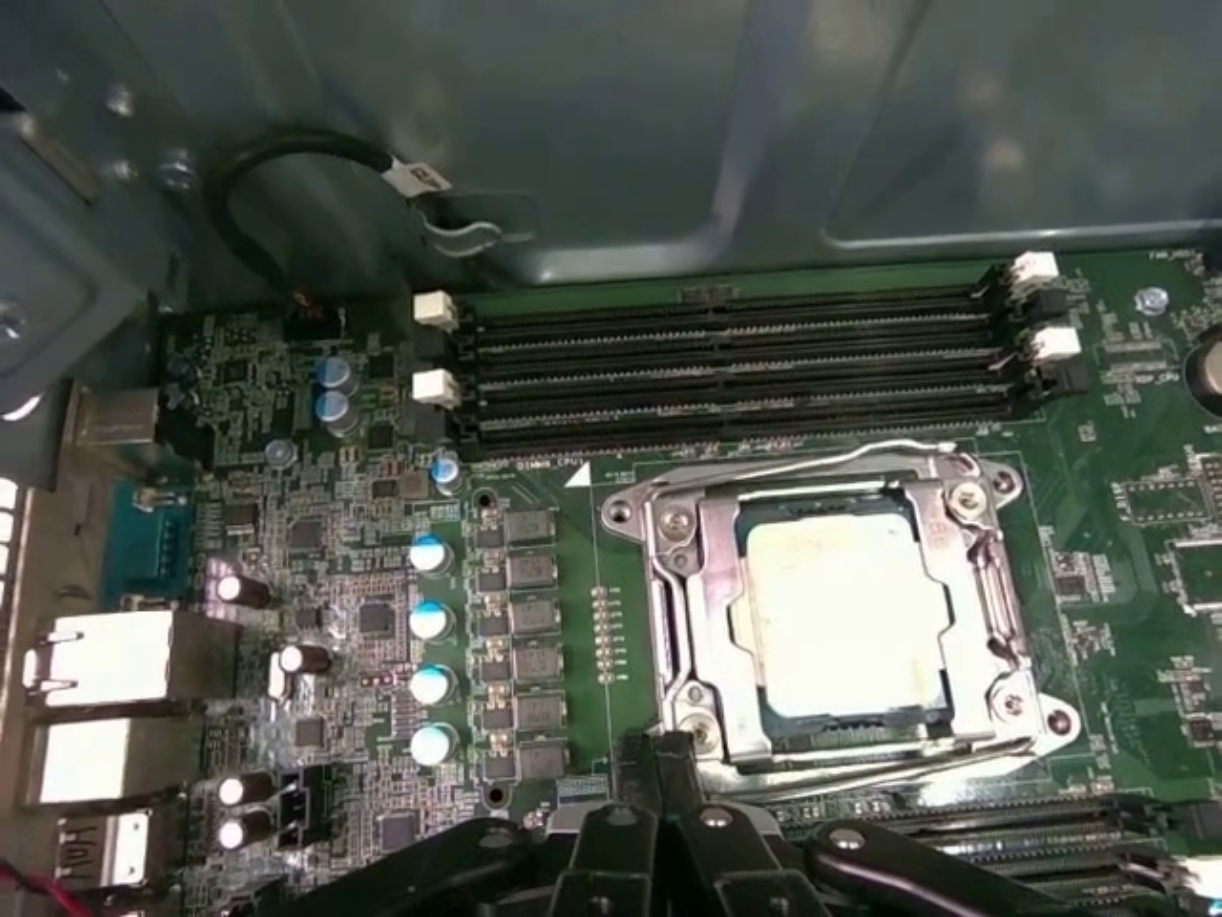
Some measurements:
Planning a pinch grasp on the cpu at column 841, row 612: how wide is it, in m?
0.05 m
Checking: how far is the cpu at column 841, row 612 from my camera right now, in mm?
170 mm
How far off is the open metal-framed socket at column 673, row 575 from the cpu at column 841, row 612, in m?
0.04 m
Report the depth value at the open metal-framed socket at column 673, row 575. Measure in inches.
7 in
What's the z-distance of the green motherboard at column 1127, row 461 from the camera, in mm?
189 mm
